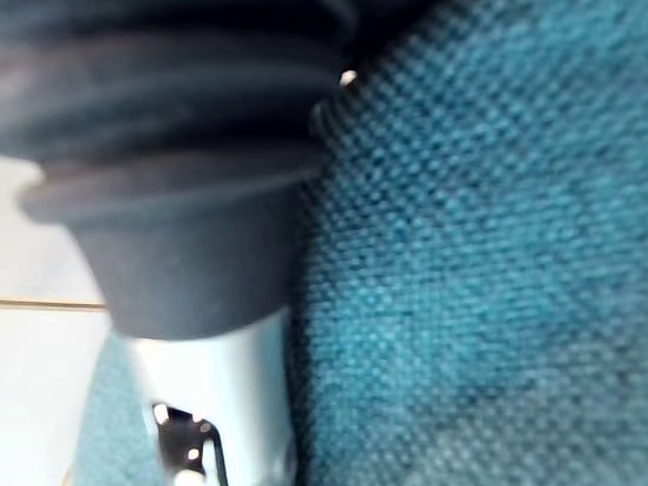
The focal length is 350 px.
In three-dimensional space, how far apart are the point at (548, 25) and the point at (160, 289)?
Just about 7.6 centimetres.

How far is the point at (493, 191) from me, looking through this camera?
6.1 centimetres, roughly.

Tell me the distance from the viewpoint to the point at (425, 359).
Estimated at 6.5 centimetres.

Find the real distance, not the image one, between the point at (425, 359) and the point at (407, 27).
They're about 5.9 centimetres apart.

How far would I have to move to get from the point at (263, 287) to the point at (493, 191) in a straight line?
It's about 4.4 centimetres.

